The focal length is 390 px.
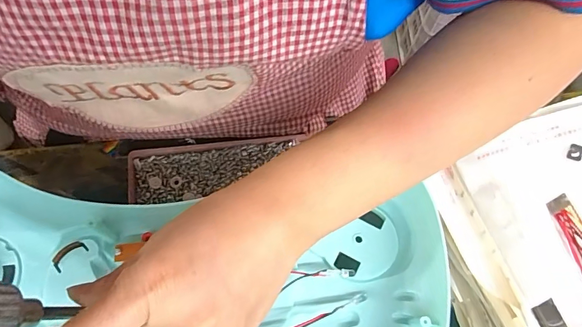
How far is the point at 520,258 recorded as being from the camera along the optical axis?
0.279 meters

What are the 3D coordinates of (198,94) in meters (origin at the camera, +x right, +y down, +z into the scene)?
(-0.057, -0.042, 0.240)

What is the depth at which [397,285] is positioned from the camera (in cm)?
25.1

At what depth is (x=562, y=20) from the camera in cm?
19.7

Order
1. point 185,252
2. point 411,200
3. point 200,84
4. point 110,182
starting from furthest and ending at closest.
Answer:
point 110,182 > point 411,200 > point 200,84 > point 185,252

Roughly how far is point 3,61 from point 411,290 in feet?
0.831

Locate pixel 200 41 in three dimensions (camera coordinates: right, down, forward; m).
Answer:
(-0.038, -0.052, 0.167)

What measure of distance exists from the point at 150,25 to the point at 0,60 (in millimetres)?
80

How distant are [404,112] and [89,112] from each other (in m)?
0.194

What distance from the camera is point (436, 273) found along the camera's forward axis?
23.5 cm

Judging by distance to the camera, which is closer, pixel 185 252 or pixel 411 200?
pixel 185 252

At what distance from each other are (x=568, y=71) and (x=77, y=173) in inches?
13.87

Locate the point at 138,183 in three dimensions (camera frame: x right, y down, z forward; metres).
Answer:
(-0.126, 0.017, 0.315)

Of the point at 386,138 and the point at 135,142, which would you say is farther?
the point at 135,142

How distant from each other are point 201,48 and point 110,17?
3.7cm

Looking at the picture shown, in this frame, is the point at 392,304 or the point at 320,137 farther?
the point at 392,304

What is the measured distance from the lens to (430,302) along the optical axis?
0.231m

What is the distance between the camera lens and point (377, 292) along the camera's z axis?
0.833 ft

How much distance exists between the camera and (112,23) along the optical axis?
0.157 m

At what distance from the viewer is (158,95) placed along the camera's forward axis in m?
0.233

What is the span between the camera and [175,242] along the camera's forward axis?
0.158 metres

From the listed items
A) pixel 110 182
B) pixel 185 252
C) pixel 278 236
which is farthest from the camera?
pixel 110 182
